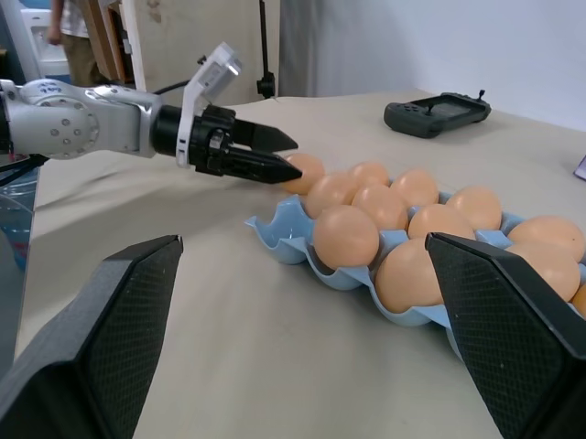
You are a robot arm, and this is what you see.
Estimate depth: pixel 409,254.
21.1 centimeters.
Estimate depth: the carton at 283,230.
28.0 centimeters.
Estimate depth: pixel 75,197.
35.2 centimeters.
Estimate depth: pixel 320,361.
19.5 centimeters.
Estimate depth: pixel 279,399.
17.5 centimeters.
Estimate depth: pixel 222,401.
17.4 centimeters.
